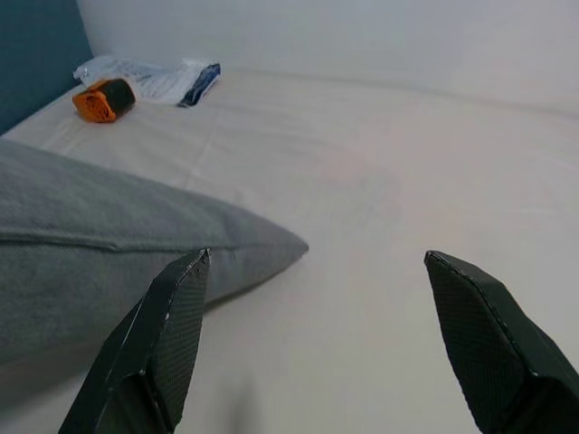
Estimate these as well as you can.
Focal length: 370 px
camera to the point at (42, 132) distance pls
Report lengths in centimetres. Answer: About 66.8cm from the camera.
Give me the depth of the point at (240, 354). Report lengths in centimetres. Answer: It's roughly 33.0cm from the lens.
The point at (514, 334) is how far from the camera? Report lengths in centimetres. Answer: Depth: 7.2cm.
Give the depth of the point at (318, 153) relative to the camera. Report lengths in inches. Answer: Roughly 23.9in.
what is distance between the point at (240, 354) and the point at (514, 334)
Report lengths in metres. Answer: They're about 0.291m apart.
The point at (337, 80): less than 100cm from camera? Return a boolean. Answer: True
